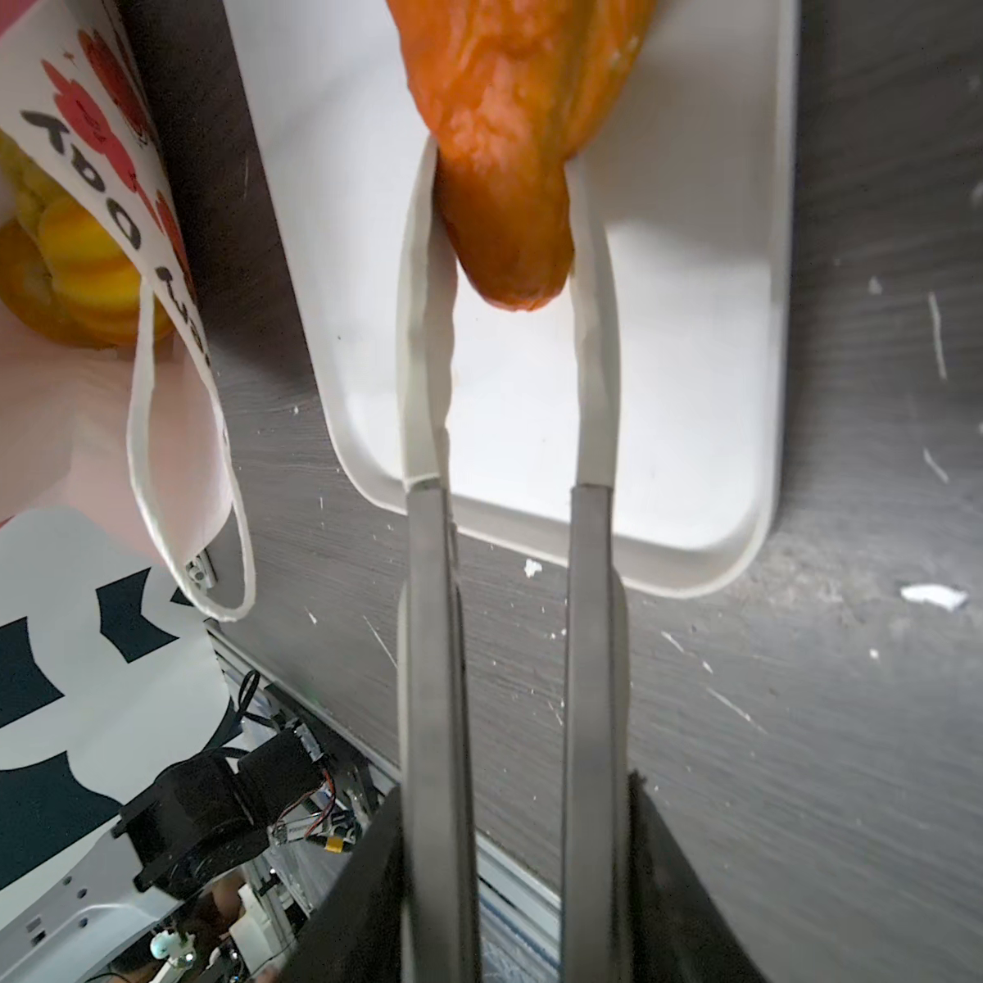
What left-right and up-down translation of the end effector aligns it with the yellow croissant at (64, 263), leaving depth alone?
24.8 centimeters to the left, 5.9 centimeters up

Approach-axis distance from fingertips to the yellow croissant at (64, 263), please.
26.8 centimeters

